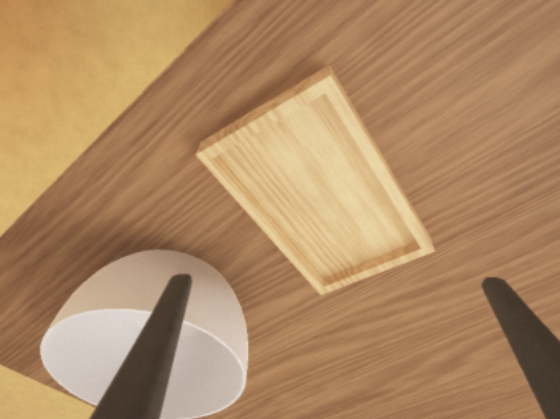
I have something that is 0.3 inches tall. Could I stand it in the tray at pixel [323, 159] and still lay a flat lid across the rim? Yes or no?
Yes.
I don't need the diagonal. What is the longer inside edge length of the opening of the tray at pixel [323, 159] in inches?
About 6.5 inches.
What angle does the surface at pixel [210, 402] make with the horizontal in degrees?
About 89 degrees.
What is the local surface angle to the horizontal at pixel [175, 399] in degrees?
About 87 degrees.
